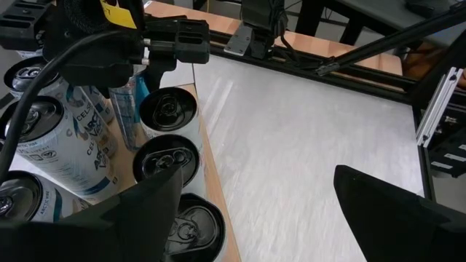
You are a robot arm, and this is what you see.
Question: Looking at this photo, which side of the black-topped can at pixel (169,150) holds the silver-topped can at pixel (23,72), left or right?
1. right
2. left
Answer: 2.

Question: To approach the black-topped can at pixel (169,150) from its side facing toward the gripper, should you come in from the left or right, in the camera's view?
1. left
2. right
Answer: 2.

Question: If the right side of the image is trimmed away right up to the gripper, is the silver-topped can at pixel (23,72) removed?
1. yes
2. no
Answer: 2.

